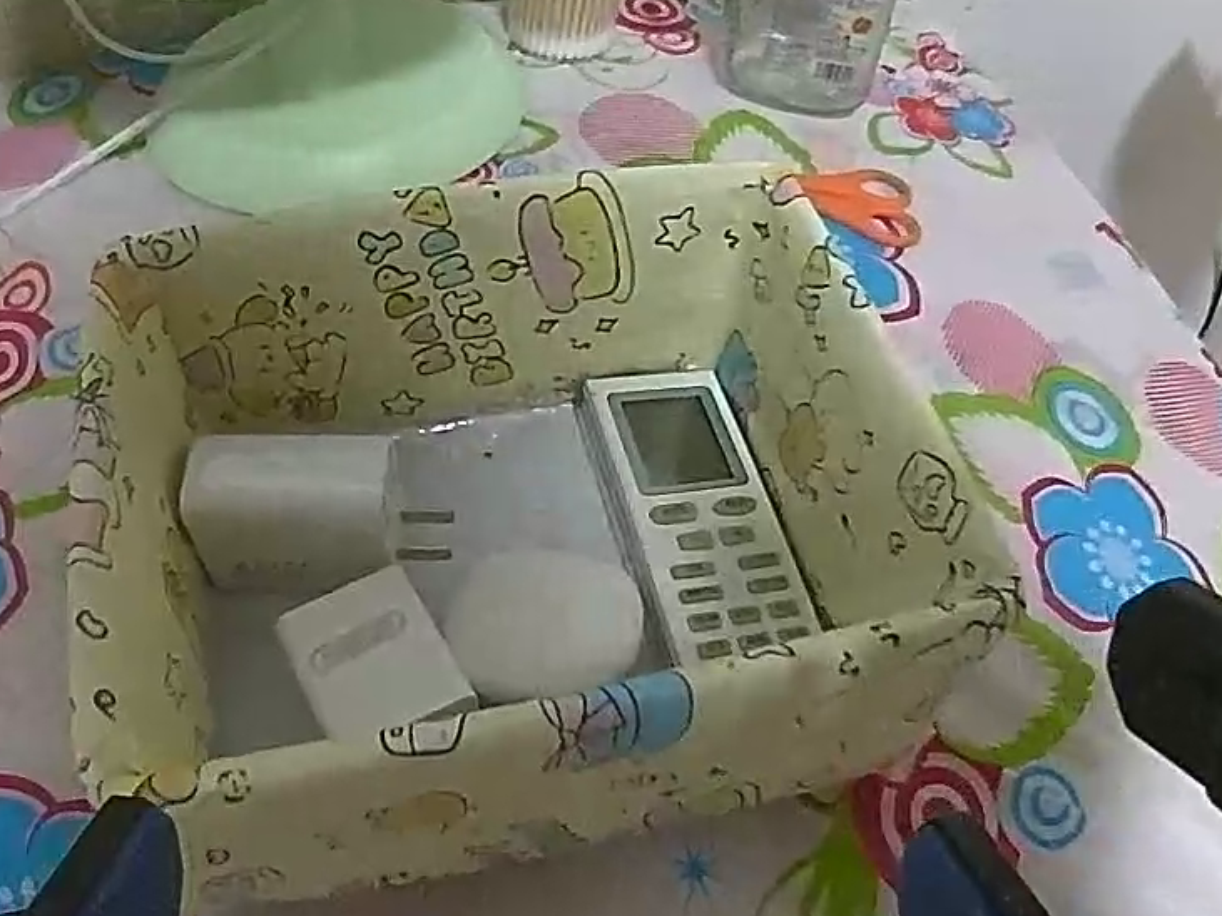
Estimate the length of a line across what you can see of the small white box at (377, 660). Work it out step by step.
True size: about 3.9 cm
Opposite edges: (304, 694), (439, 632)
Apparent size = sqrt((439 - 304)^2 + (694 - 632)^2) = 149 px
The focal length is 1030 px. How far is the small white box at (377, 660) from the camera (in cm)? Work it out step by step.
Depth = focal length * true size / apparent size = 1030 * 3.9 / 149 = 27.0 cm
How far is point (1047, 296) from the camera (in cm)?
40.2
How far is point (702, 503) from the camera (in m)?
0.30
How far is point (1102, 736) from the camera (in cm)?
29.0
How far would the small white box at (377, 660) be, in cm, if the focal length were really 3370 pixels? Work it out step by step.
Depth = focal length * true size / apparent size = 3370 * 3.9 / 149 = 88.2 cm
